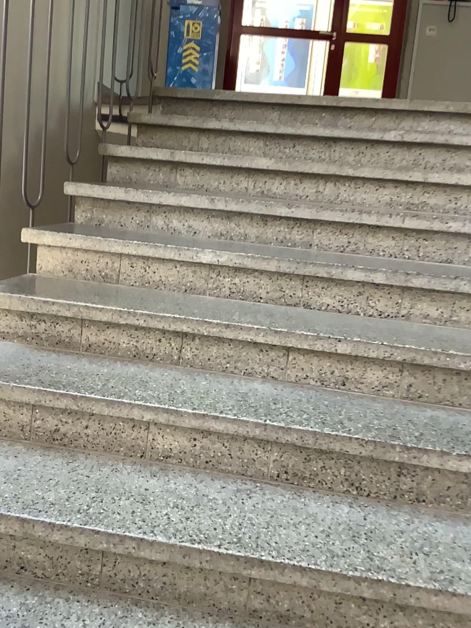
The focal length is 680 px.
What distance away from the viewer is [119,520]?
4.67 feet

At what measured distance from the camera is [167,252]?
7.42 ft

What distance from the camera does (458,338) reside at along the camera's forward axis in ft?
6.27

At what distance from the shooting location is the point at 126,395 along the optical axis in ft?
5.63

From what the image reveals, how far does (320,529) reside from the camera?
147 centimetres

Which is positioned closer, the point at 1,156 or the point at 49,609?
the point at 49,609

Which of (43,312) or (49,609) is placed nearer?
(49,609)

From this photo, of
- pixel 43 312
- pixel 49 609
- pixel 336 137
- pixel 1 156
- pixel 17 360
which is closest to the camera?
pixel 49 609

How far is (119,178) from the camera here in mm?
2768

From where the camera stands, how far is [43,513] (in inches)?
56.0

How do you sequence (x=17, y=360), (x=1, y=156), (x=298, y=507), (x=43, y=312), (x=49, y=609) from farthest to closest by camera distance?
(x=1, y=156)
(x=43, y=312)
(x=17, y=360)
(x=298, y=507)
(x=49, y=609)

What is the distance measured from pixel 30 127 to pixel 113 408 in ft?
4.09

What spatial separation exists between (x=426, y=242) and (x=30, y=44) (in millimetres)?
1702

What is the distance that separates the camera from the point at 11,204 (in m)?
2.26

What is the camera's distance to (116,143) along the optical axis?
9.53 ft

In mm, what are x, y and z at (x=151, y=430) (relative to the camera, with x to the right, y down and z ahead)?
(-208, 289, 1694)

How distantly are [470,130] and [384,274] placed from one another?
126 cm

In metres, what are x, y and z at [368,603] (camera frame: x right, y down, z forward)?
(0.26, 0.56, 1.35)

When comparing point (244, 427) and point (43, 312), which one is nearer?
point (244, 427)

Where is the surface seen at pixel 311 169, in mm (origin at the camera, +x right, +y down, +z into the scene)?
(301, -575, 2689)

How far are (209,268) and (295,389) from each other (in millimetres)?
570

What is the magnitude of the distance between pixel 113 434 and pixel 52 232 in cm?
87

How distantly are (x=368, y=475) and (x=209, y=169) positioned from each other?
1565 mm
